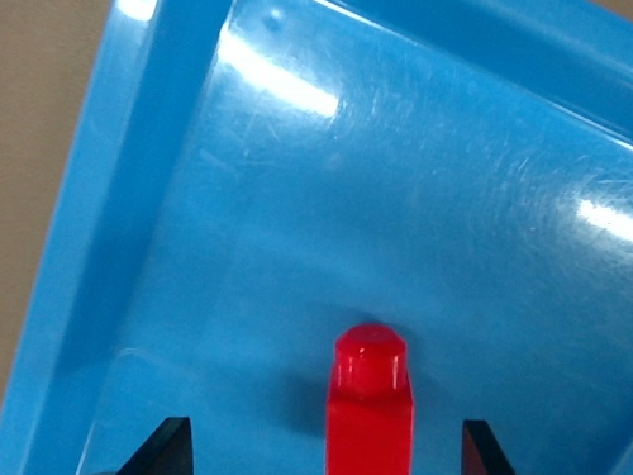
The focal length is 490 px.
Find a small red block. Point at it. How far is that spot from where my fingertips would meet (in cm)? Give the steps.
Where the fingertips would meet: pixel (326, 451), depth: about 16.4 cm
Small red block: pixel (371, 412), depth: about 16.8 cm
Forward = object depth - fingertip depth = 16.8 - 16.4 = 0.4 cm
Right of the fingertips: about 1.5 cm
Down from the fingertips: about -1.2 cm
Distance = sqrt(forward^2 + right^2 + down^2) = sqrt(0.4^2 + 1.5^2 + (-1.2)^2) = 2.0 cm
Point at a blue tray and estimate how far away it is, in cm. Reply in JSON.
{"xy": [455, 146], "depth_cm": 17.5}
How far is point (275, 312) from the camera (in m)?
0.192
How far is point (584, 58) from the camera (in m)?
0.149
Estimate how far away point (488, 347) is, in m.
0.196
